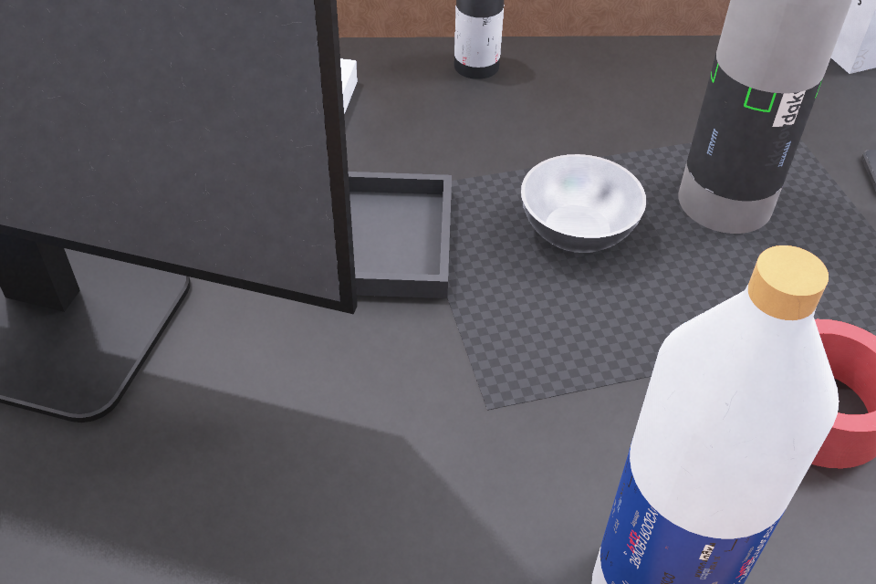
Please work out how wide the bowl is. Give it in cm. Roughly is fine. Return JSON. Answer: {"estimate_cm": 11}
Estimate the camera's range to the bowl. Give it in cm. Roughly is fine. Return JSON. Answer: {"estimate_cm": 89}
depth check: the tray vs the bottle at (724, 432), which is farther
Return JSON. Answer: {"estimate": "tray"}
